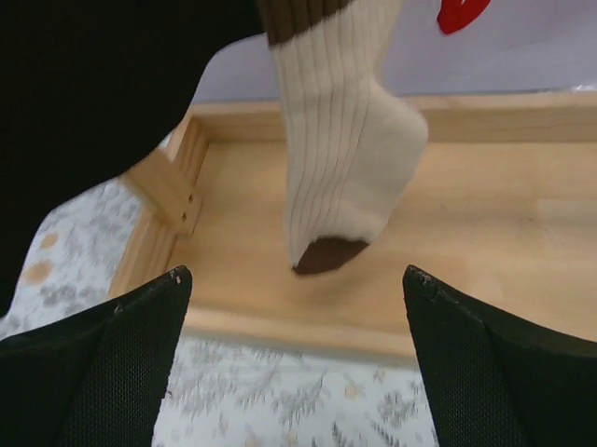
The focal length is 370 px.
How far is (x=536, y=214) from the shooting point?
31.7cm

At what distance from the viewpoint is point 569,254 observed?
29.6 cm

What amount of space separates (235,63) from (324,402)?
38.2 cm

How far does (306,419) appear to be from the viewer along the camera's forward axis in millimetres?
283

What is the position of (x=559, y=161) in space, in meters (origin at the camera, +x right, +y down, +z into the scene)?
(0.241, -0.061, 0.336)

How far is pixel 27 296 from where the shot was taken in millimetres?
389

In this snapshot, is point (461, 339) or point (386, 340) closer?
point (461, 339)

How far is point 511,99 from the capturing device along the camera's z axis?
32.4 cm

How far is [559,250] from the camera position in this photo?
0.299m

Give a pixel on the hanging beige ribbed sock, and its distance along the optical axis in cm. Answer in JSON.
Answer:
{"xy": [345, 157], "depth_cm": 16.9}

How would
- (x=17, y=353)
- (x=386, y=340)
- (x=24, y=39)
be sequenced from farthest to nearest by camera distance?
(x=386, y=340) > (x=24, y=39) > (x=17, y=353)

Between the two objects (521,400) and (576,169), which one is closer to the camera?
(521,400)

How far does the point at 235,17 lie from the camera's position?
0.232m

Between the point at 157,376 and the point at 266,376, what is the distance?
20.4 centimetres

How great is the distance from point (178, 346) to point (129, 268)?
8.3 centimetres

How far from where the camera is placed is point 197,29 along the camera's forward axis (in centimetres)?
21.5

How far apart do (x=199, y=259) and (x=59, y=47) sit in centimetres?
23.9

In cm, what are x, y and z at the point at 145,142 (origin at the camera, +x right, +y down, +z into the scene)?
(-8.4, -4.6, 19.9)
